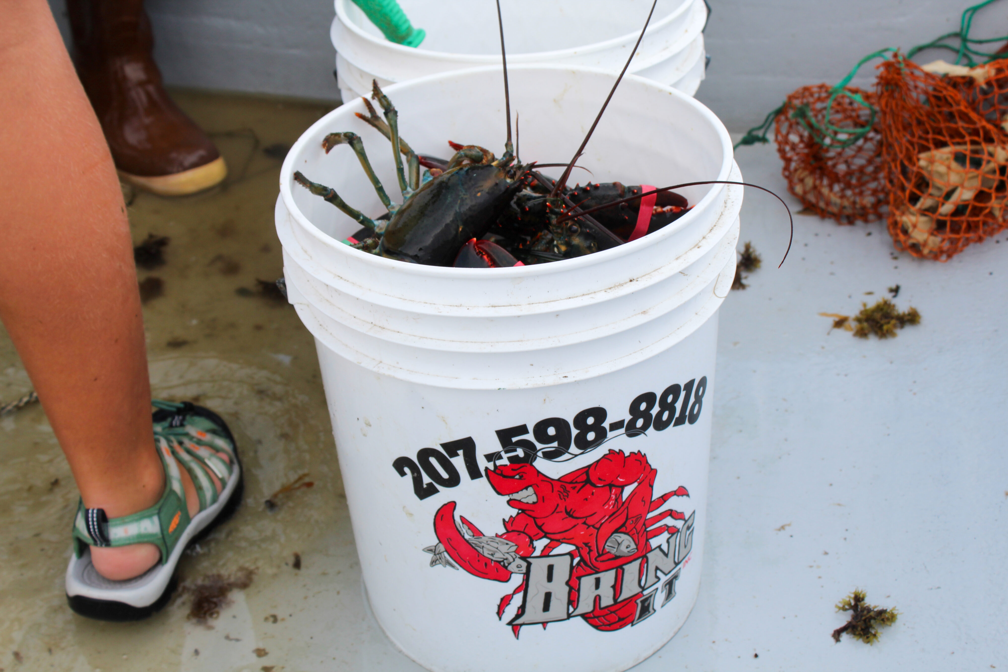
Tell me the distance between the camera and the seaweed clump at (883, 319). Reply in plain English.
Relative to the camera, the seaweed clump at (883, 319) sits at a depth of 104.7 centimeters.
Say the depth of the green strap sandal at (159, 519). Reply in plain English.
In camera coordinates, the green strap sandal at (159, 519) has a depth of 84.0 centimeters.
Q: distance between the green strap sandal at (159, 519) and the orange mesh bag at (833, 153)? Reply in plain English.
From the green strap sandal at (159, 519) to the orange mesh bag at (833, 153) it is 89.3 centimeters.
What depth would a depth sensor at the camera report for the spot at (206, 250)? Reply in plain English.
Measured from the camera, the spot at (206, 250) is 121.2 centimeters away.
